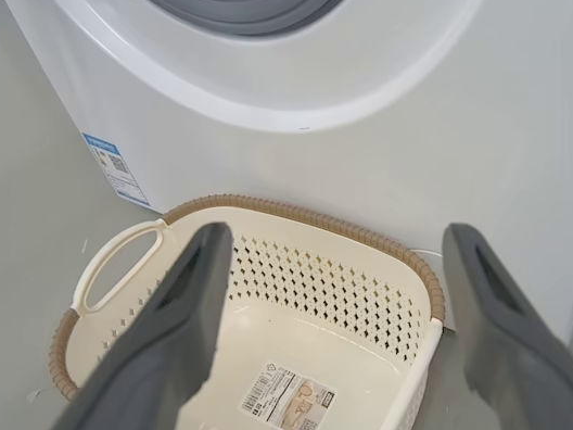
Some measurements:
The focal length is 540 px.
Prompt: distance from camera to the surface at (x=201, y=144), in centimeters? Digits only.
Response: 53.4

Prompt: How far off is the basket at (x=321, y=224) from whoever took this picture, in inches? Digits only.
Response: 19.1

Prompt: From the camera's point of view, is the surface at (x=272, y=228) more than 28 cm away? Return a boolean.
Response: True

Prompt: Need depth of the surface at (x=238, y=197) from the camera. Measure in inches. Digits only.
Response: 20.8

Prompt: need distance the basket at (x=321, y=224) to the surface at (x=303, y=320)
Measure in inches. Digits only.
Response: 5.6

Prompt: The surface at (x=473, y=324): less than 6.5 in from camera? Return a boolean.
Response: True

